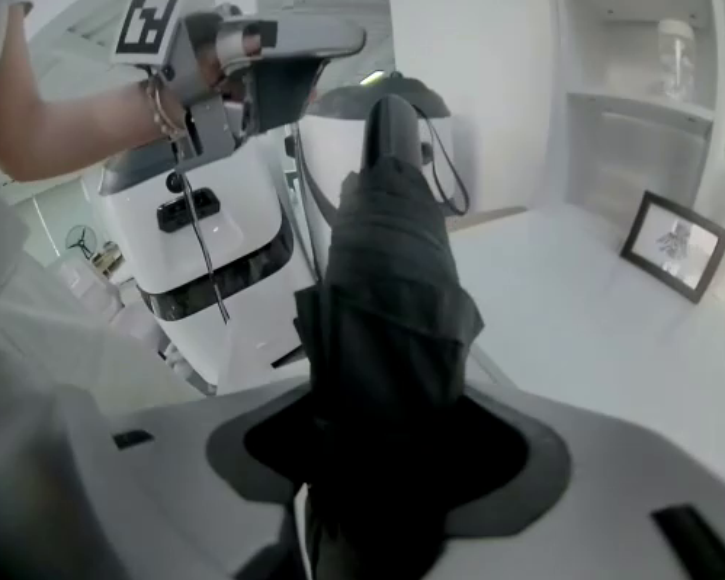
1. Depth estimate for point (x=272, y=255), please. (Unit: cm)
64.6 centimeters.
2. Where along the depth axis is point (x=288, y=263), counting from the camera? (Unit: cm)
69.0 centimeters.
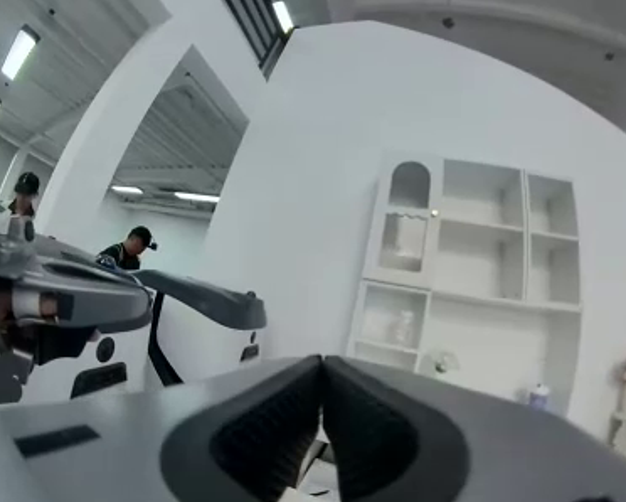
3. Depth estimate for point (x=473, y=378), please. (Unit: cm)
103.2 centimeters.
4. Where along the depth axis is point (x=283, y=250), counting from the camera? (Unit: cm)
148.3 centimeters.
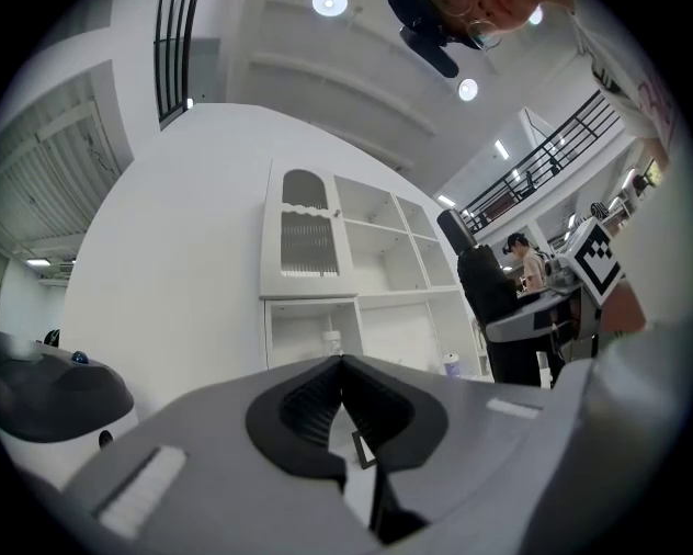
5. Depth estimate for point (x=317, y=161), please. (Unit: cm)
119.0 centimeters.
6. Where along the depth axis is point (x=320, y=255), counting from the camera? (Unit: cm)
52.5 centimeters.
